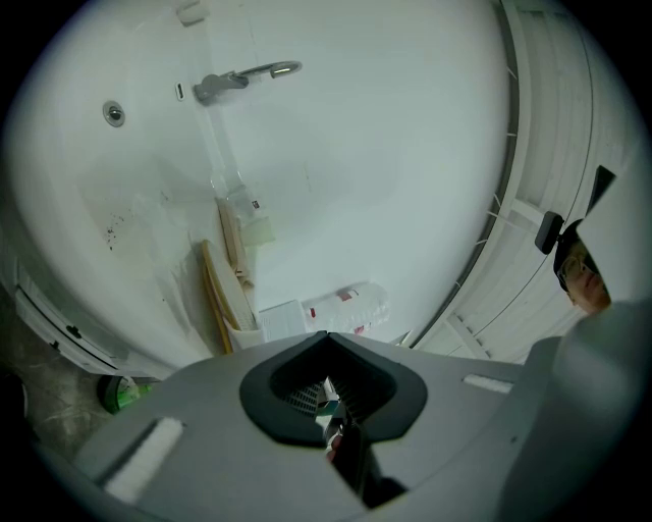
<question>I'm trying to tell which is farther from the camera, the spot at (446, 257) or the spot at (302, 193).</question>
<answer>spot at (446, 257)</answer>
<question>depth from camera for the spot at (391, 321)
Answer in m. Digits only.</question>
<answer>1.522</answer>
<question>Quick one: depth of the spot at (229, 260)? Answer in m. Digits only.</question>
<answer>0.308</answer>
<question>What's the distance from my viewpoint to the spot at (417, 291)? Answer in m. Digits only.</question>
<answer>1.280</answer>
